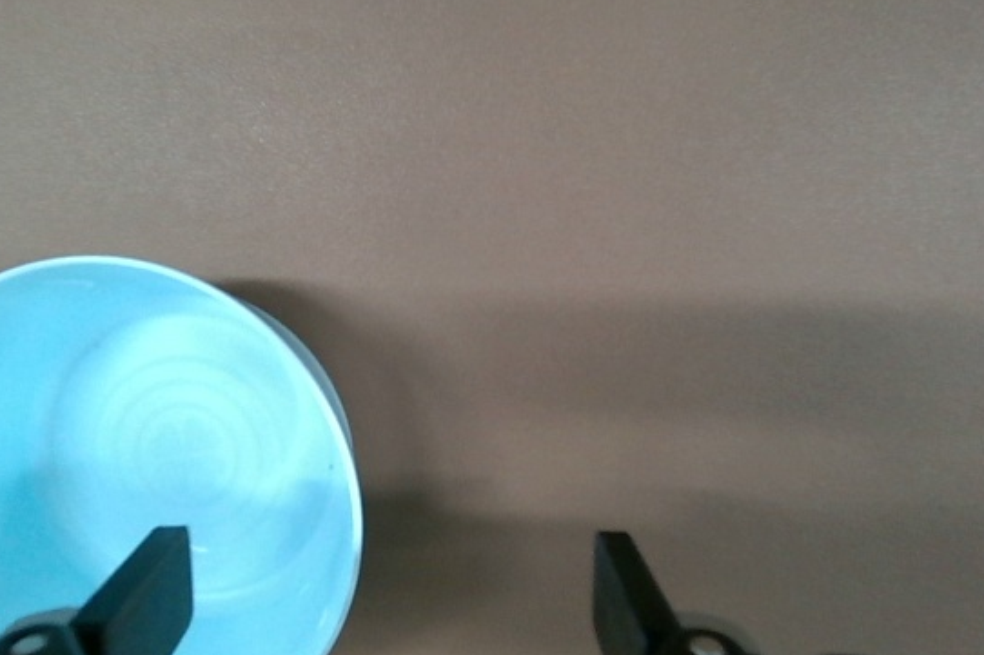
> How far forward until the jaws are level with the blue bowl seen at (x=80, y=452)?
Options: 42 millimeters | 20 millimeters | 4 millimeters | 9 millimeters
42 millimeters
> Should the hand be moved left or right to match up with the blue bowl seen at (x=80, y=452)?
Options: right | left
left
